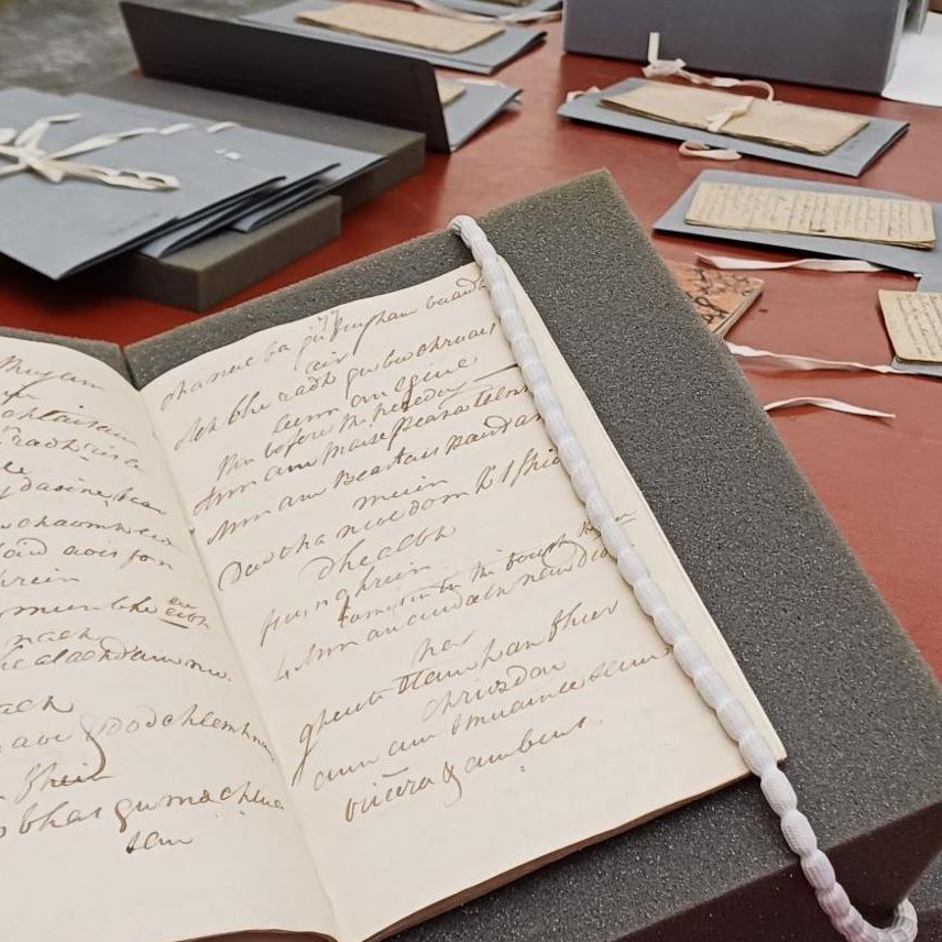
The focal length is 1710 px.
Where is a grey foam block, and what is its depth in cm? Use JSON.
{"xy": [770, 624], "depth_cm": 49.9}
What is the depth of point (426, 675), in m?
0.500
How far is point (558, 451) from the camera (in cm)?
54.9
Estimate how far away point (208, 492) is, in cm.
57.8
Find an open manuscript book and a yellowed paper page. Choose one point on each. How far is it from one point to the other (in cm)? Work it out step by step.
Open manuscript book: pixel (181, 646), depth ≈ 51.1 cm
Yellowed paper page: pixel (429, 601), depth ≈ 51.8 cm
Difference in the image plane ≈ 7.5 cm
Depth difference = 51.8 − 51.1 = 0.7 cm
Total distance = √(difference in the image plane² + depth difference²) = √(7.5² + 0.7²) = 7.5 cm
